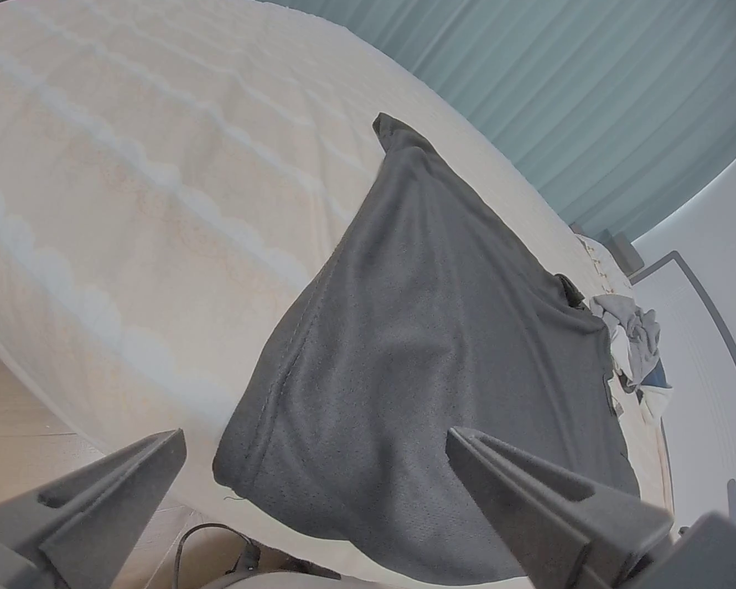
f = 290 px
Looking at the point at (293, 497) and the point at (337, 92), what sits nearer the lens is the point at (293, 497).
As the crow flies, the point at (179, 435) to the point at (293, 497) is 52 mm.
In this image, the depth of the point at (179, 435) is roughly 79 mm.
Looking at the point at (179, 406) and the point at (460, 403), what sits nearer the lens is the point at (179, 406).
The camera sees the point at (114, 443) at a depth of 87 mm.
